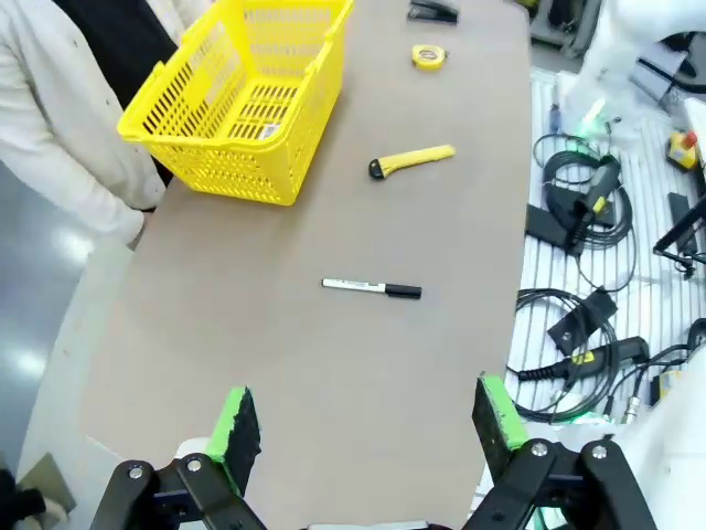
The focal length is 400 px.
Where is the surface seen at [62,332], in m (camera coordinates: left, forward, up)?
(1.436, 1.543, -0.238)

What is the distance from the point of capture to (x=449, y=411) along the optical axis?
0.480 metres

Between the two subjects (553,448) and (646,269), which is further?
(646,269)

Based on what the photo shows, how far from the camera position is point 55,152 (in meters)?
0.490

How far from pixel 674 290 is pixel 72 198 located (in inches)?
46.35

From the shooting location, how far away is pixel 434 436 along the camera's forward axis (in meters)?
0.470

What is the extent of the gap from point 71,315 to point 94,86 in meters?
1.538

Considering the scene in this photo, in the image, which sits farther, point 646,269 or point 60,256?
point 60,256

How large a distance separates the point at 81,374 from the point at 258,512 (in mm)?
1526

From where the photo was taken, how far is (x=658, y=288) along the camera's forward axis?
2.162ft

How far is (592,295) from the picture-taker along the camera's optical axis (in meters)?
0.655

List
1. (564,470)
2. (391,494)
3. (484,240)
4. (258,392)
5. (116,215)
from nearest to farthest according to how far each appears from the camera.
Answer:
1. (564,470)
2. (391,494)
3. (258,392)
4. (484,240)
5. (116,215)

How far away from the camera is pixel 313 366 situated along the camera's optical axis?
51.3 cm

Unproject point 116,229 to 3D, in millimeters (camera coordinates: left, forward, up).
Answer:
(462, 657, 104)

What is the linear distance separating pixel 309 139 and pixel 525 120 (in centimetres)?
39.5

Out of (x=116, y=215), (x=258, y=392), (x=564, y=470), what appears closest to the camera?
(x=564, y=470)

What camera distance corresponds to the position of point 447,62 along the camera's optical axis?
70.7 cm

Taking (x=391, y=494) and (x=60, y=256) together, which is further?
(x=60, y=256)

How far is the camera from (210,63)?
58.0 centimetres

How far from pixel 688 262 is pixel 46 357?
2.393 metres

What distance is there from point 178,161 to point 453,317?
44.4cm

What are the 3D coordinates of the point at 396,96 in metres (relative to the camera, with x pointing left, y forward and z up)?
(-0.069, 0.676, 0.343)

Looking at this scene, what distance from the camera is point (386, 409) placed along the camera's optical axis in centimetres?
48.7
